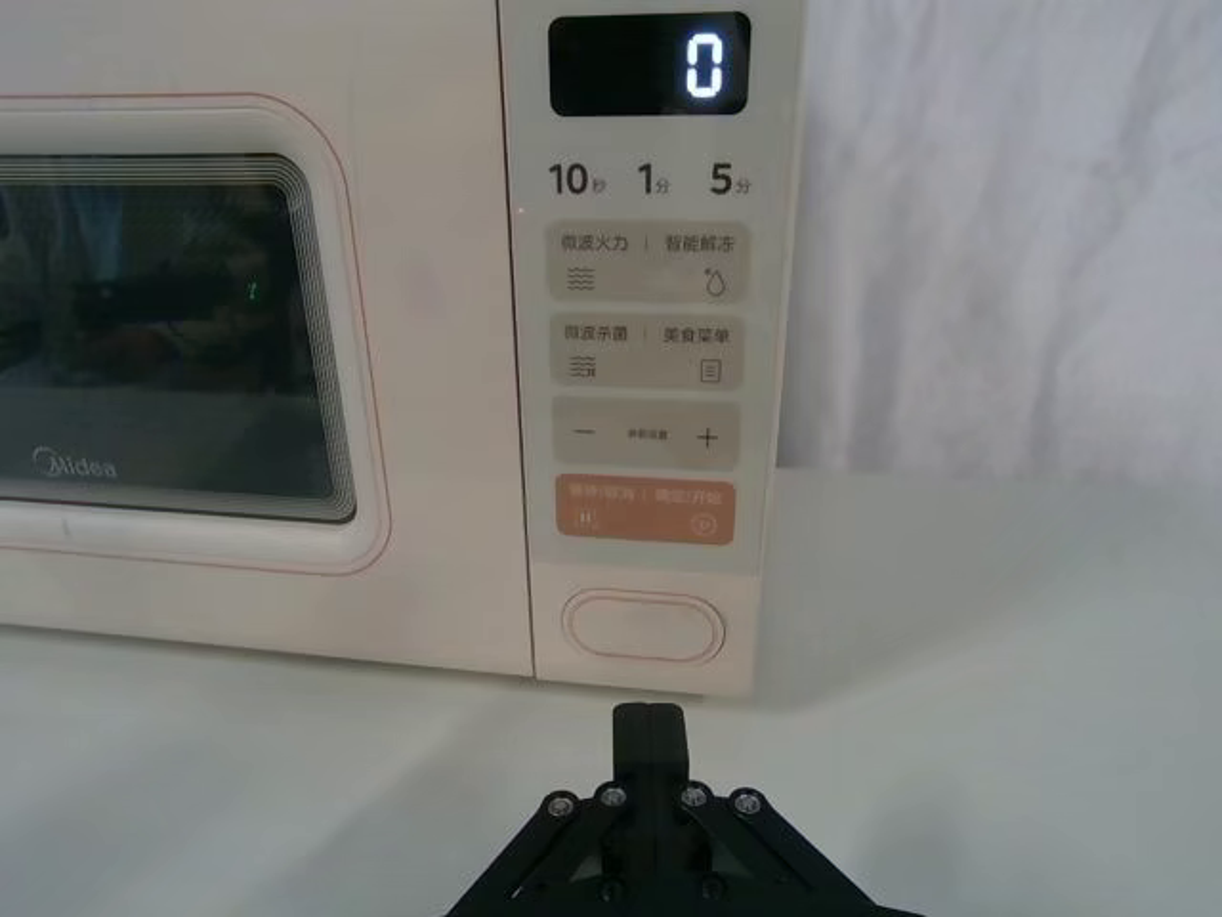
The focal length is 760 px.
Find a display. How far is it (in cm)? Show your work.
Pixel: (652, 63)
Edge pixels: (548, 63), (749, 63)
Apparent size = 749 - 548 = 201 px
Physical size ≈ 5.2 cm
Distance = focal length * physical size / apparent size = 760 * 5.2 / 201 = 19.7 cm
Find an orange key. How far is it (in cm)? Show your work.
Pixel: (646, 511)
Edge pixels: (556, 503), (734, 514)
Apparent size = sqrt((734 - 556)^2 + (514 - 503)^2) = 178 px
Physical size ≈ 5.8 cm
Distance = focal length * physical size / apparent size = 760 * 5.8 / 178 = 24.8 cm
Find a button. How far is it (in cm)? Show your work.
Pixel: (642, 629)
Edge pixels: (563, 620), (723, 631)
Apparent size = sqrt((723 - 563)^2 + (631 - 620)^2) = 160 px
Physical size ≈ 5.6 cm
Distance = focal length * physical size / apparent size = 760 * 5.6 / 160 = 26.6 cm
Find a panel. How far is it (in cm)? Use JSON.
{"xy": [646, 342], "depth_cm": 22.4}
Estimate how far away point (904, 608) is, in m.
0.35
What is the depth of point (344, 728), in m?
0.28
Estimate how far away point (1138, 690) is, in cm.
29.7
